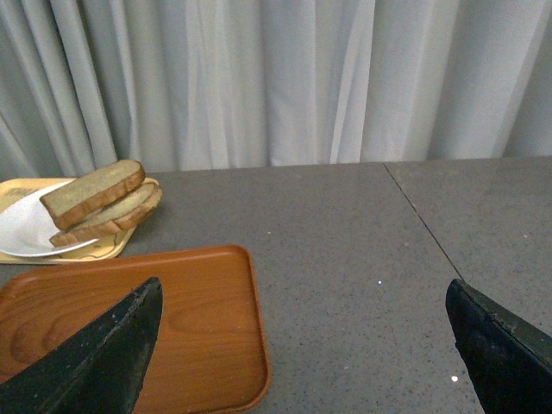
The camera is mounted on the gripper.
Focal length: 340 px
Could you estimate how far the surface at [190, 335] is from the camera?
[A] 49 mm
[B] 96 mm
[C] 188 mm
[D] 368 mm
[D] 368 mm
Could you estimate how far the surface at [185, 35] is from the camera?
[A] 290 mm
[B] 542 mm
[B] 542 mm
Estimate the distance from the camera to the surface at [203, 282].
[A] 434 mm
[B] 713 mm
[A] 434 mm
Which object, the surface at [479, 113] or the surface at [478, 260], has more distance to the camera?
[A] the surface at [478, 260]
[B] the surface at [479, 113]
[B] the surface at [479, 113]
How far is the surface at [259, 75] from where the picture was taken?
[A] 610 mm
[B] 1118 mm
[A] 610 mm
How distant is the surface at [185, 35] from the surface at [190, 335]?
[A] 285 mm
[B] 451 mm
[B] 451 mm
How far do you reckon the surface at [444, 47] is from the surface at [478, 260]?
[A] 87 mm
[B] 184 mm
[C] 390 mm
[C] 390 mm
